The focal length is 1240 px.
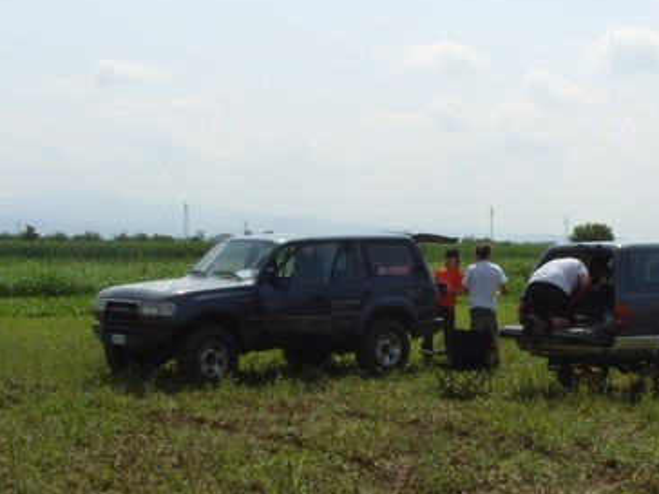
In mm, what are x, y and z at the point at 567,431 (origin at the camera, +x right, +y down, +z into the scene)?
(2222, 1732, 11435)

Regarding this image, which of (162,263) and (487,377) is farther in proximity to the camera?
(162,263)

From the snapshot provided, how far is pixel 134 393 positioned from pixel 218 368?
1.33 metres

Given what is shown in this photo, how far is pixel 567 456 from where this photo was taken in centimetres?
1046

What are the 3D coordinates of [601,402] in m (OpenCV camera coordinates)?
(2.98, 1.71, 13.37)

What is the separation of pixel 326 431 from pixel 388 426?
0.68m

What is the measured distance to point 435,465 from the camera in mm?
10115

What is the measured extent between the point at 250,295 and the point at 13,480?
21.5 ft

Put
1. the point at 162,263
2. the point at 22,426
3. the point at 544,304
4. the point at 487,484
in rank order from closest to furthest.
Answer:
1. the point at 487,484
2. the point at 22,426
3. the point at 544,304
4. the point at 162,263

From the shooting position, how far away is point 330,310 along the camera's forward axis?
54.3ft

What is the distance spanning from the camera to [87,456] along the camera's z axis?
10.7 meters

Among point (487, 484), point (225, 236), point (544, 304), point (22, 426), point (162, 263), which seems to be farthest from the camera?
point (162, 263)

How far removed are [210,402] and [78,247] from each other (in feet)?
166

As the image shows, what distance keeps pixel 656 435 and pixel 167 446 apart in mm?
4474

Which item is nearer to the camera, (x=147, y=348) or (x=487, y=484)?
(x=487, y=484)

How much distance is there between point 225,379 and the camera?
15.7 metres

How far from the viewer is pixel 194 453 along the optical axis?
35.4 ft

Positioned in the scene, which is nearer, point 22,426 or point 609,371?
point 22,426

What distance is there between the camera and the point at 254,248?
16.9 meters

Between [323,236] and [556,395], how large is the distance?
13.6 feet

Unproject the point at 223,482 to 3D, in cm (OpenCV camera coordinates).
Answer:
(-79, 178, 951)

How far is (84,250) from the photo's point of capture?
61896 mm

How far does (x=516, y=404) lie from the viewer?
526 inches
